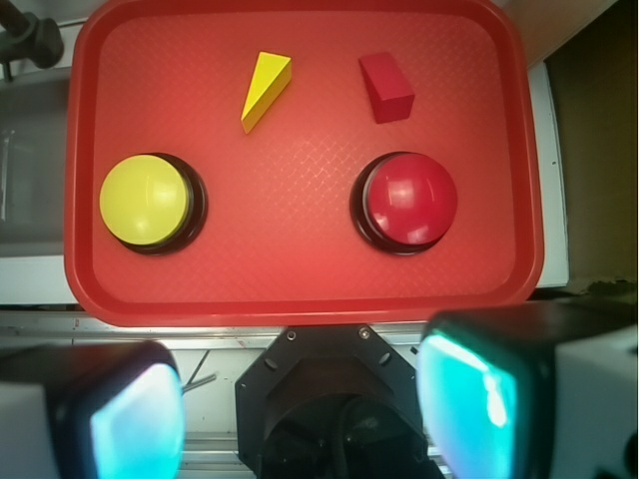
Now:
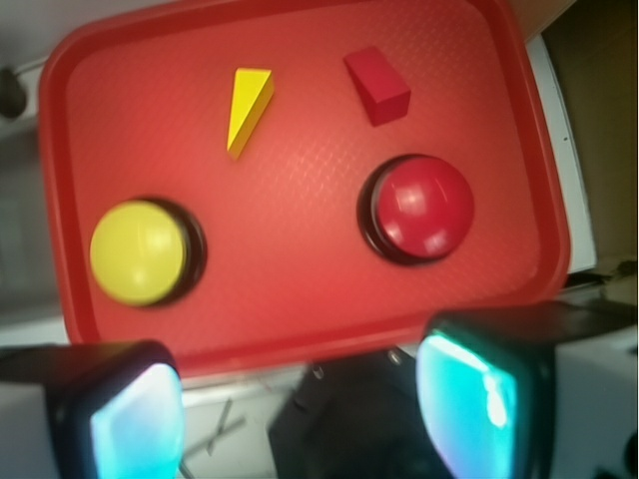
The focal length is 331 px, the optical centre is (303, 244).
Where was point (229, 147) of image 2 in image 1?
[242, 119]
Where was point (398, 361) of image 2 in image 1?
[366, 336]
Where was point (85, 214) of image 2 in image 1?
[100, 160]
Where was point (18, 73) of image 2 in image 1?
[59, 26]
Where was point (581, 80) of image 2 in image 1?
[575, 109]
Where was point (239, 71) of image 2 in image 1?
[262, 53]
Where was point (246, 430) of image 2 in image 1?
[215, 384]
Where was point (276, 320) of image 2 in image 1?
[260, 286]
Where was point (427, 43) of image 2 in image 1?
[437, 56]
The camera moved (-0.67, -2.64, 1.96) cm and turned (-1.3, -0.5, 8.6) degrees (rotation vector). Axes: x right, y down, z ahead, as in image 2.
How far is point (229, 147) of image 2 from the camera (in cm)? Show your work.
Match in image 1: (242, 119)
Lens distortion: small
Corrected for the turn = (242, 119) rotated by (1.3, 0.5, -8.6) degrees = (226, 121)
Parallax in y = 121 - 147 = -26 px
Pixels from centre = 121 - 244 = -123 px
Depth = (focal length * move down - pixels from centre * move ahead) / parallax = (331 * (-2.64) - (-123) * 1.96) / (-26) = (-873.84 - (-241.08)) / (-26) = -632.76 / (-26) = 24.3 cm
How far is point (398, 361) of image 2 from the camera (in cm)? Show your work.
Match in image 1: (366, 336)
Lens distortion: small
Corrected for the turn = (366, 336) rotated by (1.3, 0.5, -8.6) degrees = (381, 318)
Parallax in y = 318 - 361 = -43 px
Pixels from centre = 318 - 244 = 74 px
Depth = (focal length * move down - pixels from centre * move ahead) / parallax = (331 * (-2.64) - 74 * 1.96) / (-43) = (-873.84 - 145.04) / (-43) = -1018.88 / (-43) = 23.7 cm
